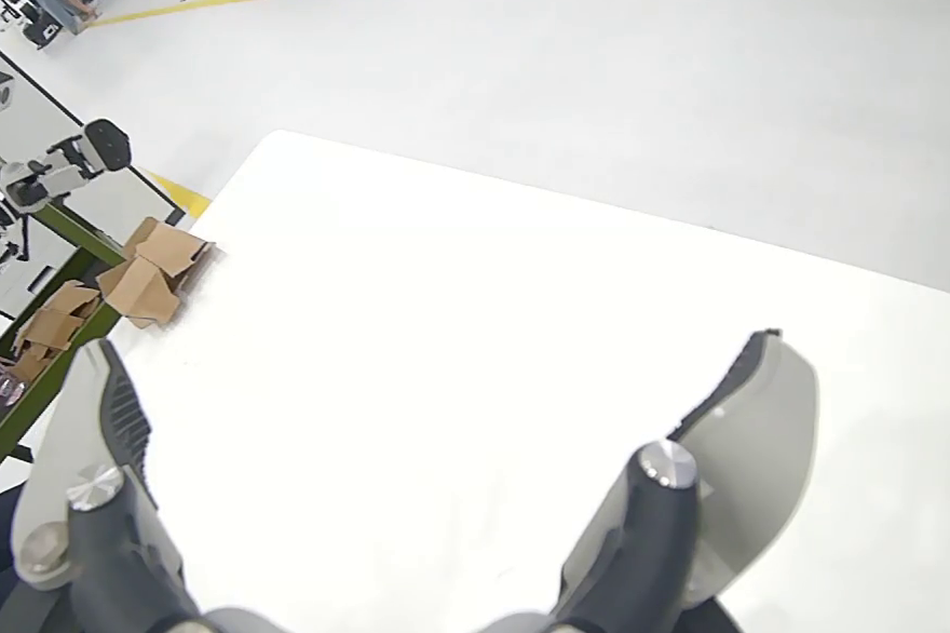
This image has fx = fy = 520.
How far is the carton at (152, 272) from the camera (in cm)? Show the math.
Actual size: about 13.7 cm
Endpoints: (122, 315), (183, 231)
Apparent size = sqrt((183 - 122)^2 + (315 - 231)^2) = 104 px
Distance from the camera = focal length * actual size / apparent size = 520 * 13.7 / 104 = 68.5 cm
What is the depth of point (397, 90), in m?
1.81
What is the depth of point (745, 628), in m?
0.27
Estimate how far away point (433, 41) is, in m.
1.88
